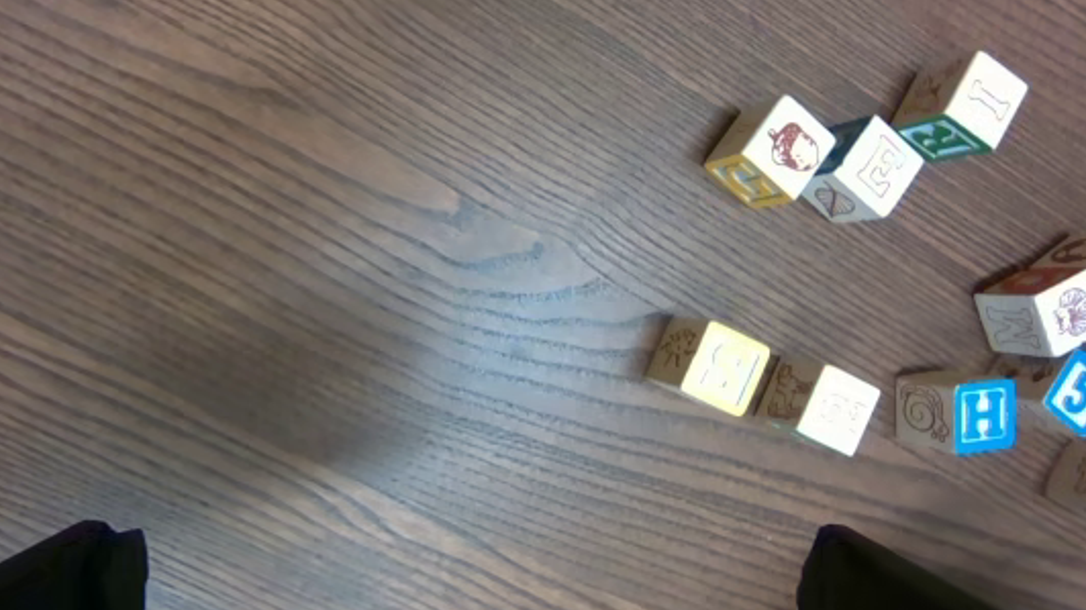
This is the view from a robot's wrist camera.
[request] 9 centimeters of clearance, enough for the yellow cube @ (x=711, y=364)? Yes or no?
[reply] yes
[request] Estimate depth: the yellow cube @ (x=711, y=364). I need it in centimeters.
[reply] ~26.1 centimeters
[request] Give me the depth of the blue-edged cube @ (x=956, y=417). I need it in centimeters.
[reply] ~28.4 centimeters
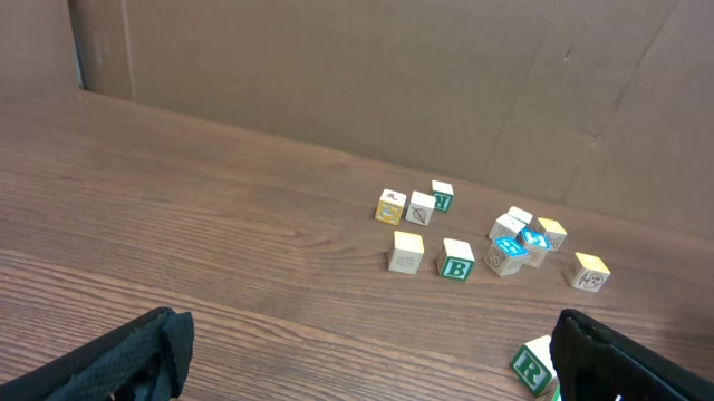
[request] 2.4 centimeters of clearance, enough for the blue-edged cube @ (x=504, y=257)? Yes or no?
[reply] no
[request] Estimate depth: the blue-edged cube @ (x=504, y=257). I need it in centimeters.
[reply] ~40.7 centimeters
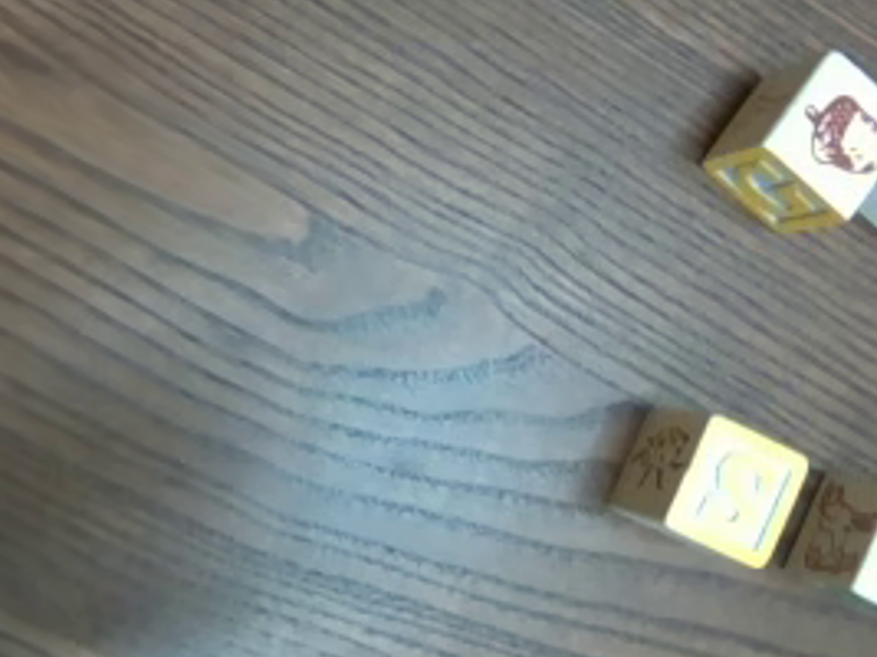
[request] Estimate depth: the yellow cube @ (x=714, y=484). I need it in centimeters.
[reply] ~26.1 centimeters
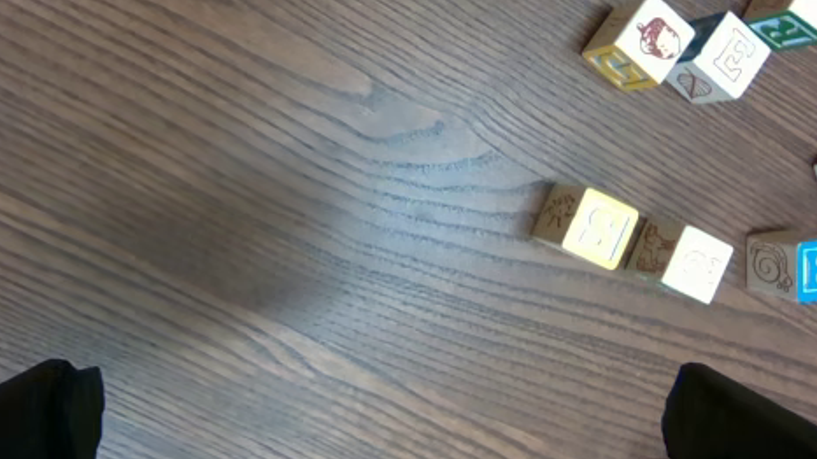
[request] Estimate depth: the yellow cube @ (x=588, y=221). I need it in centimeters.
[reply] ~26.0 centimeters
